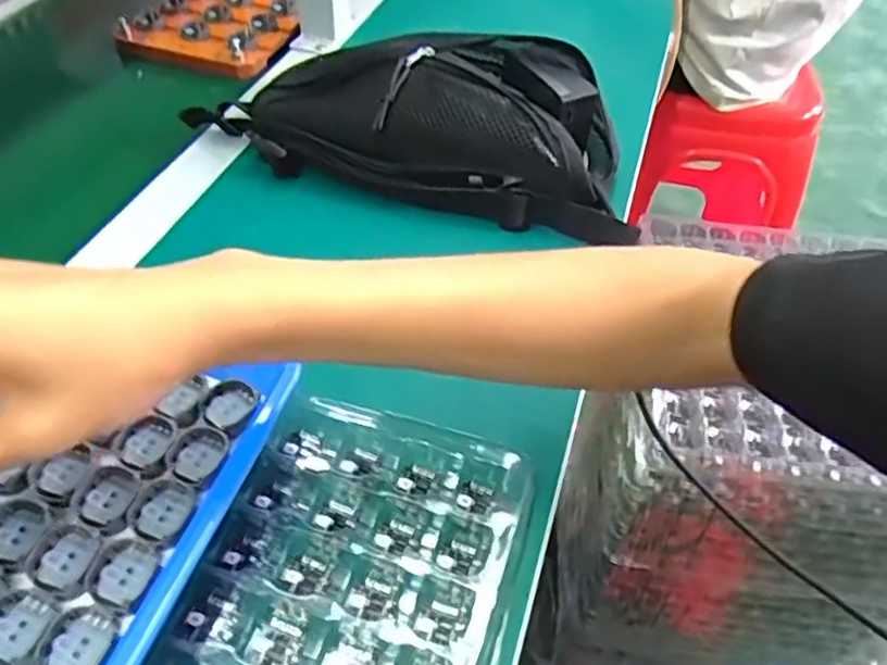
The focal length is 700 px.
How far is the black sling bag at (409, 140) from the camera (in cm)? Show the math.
Edge pixels: (182, 111), (613, 183)
True size ≈ 33.4 cm
Size in pixels = √((613 - 182)² + (183 - 111)²) = 437 px
Depth = focal length · true size / size in pixels = 700 · 33.4 / 437 = 53.5 cm
